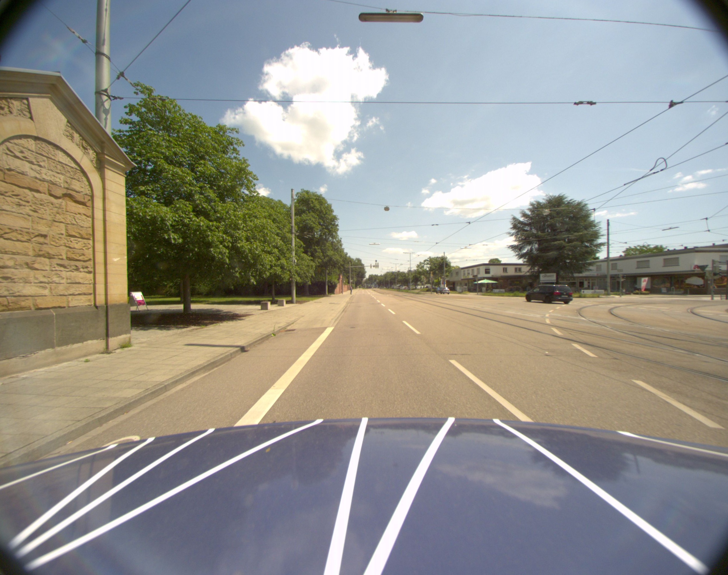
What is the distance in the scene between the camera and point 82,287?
5330 millimetres

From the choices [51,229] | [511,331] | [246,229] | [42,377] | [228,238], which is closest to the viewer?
[42,377]

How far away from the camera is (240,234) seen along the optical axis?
33.8 ft

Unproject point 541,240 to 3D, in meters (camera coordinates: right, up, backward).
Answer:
(31.19, 8.88, -45.24)

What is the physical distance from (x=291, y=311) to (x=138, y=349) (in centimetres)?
985

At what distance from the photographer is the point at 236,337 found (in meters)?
8.41

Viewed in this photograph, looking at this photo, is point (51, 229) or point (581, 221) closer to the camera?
point (51, 229)

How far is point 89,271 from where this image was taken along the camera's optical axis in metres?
5.46

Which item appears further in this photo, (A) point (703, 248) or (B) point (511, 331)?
(A) point (703, 248)

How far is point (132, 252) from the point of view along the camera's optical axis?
25.7 feet

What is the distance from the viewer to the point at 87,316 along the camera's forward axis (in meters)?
5.38

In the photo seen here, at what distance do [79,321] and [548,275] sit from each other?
5809 centimetres

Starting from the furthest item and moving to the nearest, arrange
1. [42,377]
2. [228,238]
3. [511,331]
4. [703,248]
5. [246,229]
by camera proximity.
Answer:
[703,248], [246,229], [228,238], [511,331], [42,377]

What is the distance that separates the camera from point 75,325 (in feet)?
16.8

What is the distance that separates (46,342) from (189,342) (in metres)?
2.98

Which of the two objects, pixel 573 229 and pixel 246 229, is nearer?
pixel 246 229

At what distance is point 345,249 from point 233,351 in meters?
35.2

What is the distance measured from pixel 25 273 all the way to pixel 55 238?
828mm

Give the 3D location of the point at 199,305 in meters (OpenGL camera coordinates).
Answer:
(-14.10, -1.24, -21.71)

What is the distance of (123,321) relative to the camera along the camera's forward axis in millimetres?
6075

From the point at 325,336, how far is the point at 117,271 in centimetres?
567

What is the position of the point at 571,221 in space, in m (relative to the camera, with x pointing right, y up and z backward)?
(35.69, 11.85, -44.36)

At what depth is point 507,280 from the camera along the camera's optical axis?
2287 inches
